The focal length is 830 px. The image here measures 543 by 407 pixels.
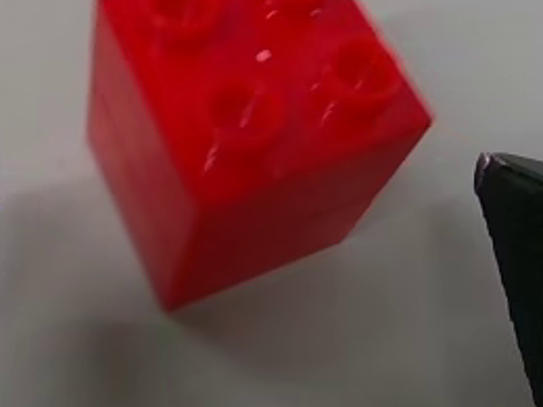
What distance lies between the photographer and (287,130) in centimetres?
9.7

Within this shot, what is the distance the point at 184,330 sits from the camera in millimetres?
118

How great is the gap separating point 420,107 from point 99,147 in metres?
0.05

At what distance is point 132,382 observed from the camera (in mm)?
113

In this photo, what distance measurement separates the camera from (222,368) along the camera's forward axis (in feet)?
0.38

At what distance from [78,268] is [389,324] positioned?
45mm

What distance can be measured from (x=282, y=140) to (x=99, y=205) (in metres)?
0.04

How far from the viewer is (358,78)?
102 mm

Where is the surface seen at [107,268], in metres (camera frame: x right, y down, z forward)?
(-0.024, 0.009, 0.119)

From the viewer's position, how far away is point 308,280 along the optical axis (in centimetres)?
12.4

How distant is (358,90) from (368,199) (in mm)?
21

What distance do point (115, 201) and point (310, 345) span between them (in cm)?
3.5

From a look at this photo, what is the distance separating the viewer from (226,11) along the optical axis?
10.2cm

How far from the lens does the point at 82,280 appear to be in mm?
117

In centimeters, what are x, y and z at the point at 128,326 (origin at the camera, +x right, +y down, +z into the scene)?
(-2.0, 1.7, 11.6)

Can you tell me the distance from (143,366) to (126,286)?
0.01m

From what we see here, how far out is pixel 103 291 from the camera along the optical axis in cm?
11.7

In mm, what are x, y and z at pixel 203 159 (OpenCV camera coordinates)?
(-8, -5, 93)
